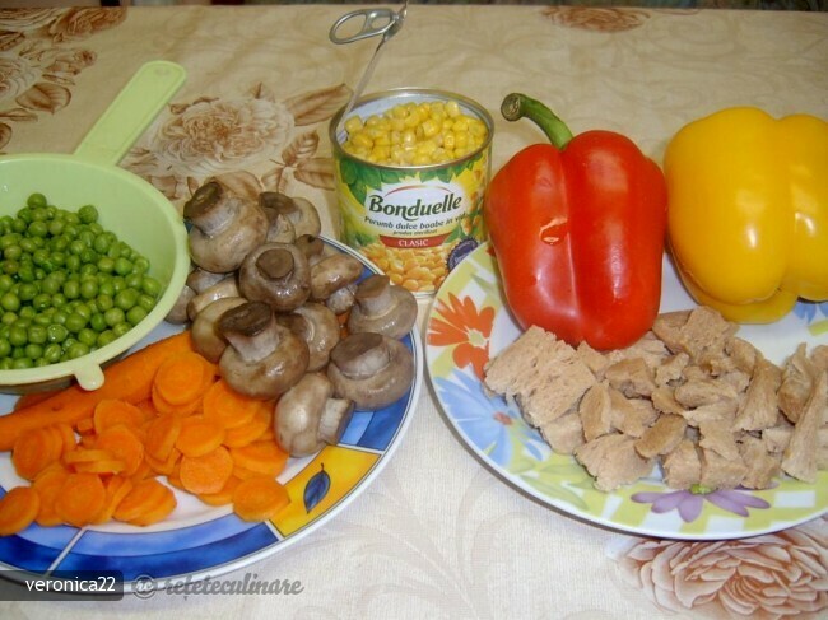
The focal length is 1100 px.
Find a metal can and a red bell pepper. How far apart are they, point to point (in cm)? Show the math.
Metal can: pixel (413, 200), depth ~ 54.3 cm
Red bell pepper: pixel (578, 232), depth ~ 55.0 cm
Difference across the image ~ 8.4 cm
Depth difference = 55.0 - 54.3 = 0.7 cm
Total distance = sqrt(difference across the image**2 + depth difference**2) = sqrt(8.4**2 + 0.7**2) = 8.4 cm
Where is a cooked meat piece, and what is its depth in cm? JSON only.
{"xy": [806, 436], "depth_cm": 48.1}
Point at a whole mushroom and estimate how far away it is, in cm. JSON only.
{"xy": [260, 352], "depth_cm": 48.6}
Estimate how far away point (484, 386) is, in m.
0.525
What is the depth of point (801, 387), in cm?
50.6
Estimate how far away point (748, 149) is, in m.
0.548
